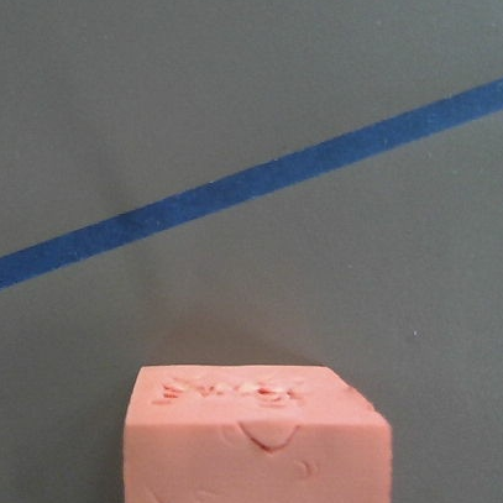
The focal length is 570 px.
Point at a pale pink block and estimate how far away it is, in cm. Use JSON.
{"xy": [246, 450], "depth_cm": 12.9}
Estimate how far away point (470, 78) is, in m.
0.190
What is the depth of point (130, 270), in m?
0.187
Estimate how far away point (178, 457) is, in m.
0.129
